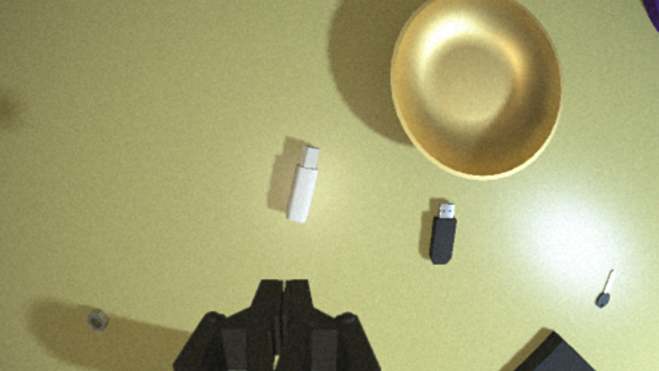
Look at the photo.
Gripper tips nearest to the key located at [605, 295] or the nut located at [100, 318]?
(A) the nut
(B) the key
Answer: A
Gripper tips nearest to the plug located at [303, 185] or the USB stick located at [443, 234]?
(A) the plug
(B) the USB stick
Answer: A
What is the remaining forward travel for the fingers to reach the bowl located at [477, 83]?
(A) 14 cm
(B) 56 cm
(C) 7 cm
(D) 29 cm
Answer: A
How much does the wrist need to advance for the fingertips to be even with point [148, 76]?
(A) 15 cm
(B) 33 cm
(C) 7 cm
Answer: A
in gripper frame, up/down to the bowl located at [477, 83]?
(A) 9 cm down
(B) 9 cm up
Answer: B
